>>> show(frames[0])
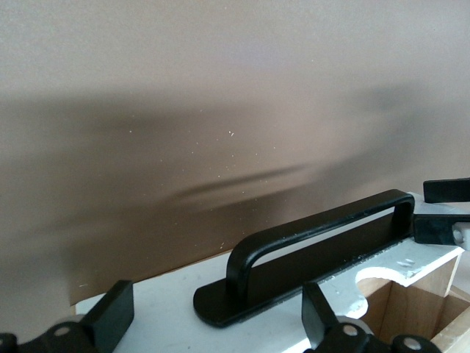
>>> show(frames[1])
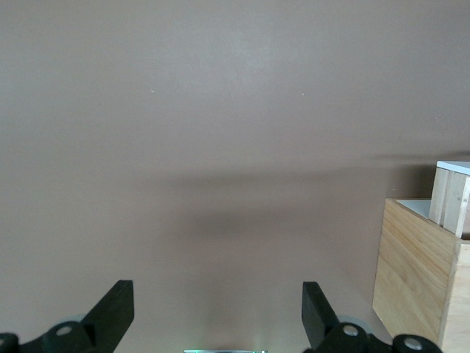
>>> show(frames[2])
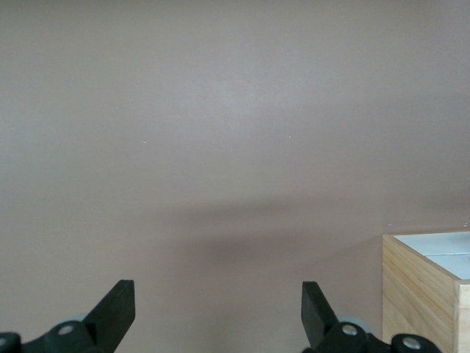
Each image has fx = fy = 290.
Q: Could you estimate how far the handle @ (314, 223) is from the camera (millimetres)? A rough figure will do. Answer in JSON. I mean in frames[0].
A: {"estimate_mm": 185}
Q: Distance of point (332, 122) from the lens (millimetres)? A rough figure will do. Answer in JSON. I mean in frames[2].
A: {"estimate_mm": 537}
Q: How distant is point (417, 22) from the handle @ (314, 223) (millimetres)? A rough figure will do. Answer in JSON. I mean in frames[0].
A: {"estimate_mm": 376}
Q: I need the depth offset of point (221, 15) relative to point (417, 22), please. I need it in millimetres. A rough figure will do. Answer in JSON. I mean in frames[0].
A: {"estimate_mm": -141}
